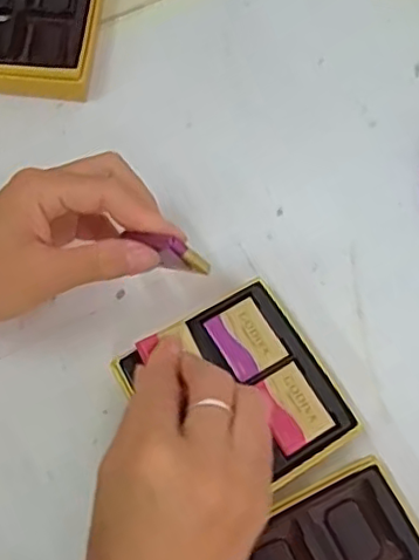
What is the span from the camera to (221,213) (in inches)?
16.75

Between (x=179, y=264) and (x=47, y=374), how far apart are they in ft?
0.362

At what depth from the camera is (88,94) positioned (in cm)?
44.3

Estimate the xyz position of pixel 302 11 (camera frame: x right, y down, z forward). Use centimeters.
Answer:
(6.7, -19.3, 47.9)

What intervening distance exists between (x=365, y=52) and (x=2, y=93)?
253 millimetres

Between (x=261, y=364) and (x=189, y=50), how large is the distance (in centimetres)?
22.9

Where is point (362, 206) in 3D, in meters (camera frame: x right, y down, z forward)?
(0.096, -0.047, 0.433)

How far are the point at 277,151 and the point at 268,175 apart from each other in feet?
0.061

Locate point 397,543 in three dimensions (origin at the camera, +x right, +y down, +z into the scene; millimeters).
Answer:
(92, 129, 349)

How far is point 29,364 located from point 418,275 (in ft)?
0.781

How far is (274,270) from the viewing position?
416 millimetres

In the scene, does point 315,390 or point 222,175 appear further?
point 222,175

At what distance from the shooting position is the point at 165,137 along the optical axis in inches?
17.27

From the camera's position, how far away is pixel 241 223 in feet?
1.390

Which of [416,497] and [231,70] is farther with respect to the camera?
[231,70]

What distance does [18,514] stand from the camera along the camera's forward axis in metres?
0.360

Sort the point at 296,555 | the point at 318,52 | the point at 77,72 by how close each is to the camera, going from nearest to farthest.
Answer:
1. the point at 296,555
2. the point at 77,72
3. the point at 318,52

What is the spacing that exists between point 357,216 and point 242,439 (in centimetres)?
18.8

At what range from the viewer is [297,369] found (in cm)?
36.7

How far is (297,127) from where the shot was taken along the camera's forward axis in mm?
450

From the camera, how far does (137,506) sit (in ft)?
0.917

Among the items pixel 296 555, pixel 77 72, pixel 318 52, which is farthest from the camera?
pixel 318 52
